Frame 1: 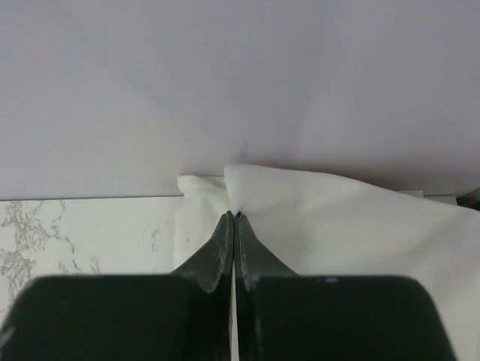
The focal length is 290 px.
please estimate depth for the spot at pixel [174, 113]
5.5 inches
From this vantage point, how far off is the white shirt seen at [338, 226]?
8.2 inches
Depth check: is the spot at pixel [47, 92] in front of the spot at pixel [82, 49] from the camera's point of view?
no
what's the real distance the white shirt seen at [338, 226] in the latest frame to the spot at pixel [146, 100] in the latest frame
6.0 inches
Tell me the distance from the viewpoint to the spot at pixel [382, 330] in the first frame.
1.2 inches
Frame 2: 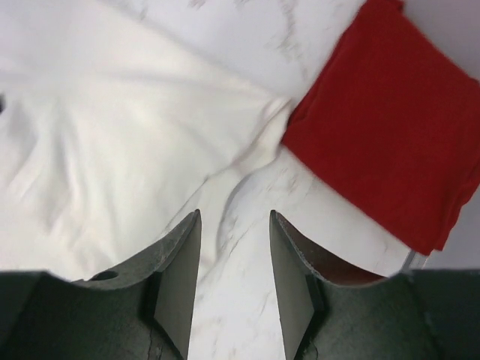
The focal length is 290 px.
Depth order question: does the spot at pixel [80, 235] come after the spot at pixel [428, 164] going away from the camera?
no
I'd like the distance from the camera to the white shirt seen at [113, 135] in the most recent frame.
11.2 inches
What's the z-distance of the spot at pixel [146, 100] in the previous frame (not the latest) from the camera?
5.1 inches
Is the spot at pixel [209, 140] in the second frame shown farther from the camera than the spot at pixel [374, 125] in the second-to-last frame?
yes
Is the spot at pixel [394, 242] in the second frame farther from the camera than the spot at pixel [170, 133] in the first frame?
yes
